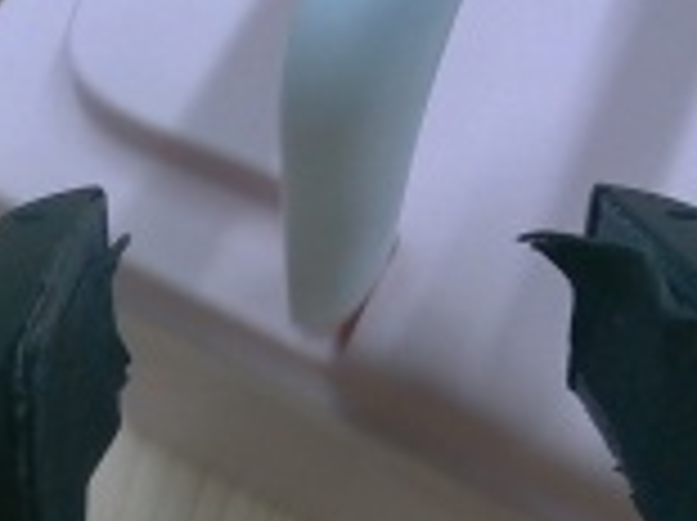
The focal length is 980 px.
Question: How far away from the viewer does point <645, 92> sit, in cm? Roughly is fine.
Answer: Estimated at 18 cm.

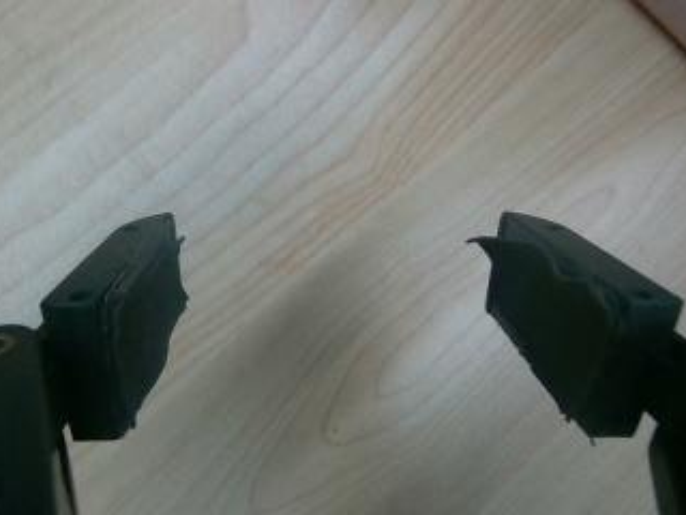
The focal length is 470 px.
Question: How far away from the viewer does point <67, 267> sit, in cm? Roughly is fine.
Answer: Estimated at 14 cm.

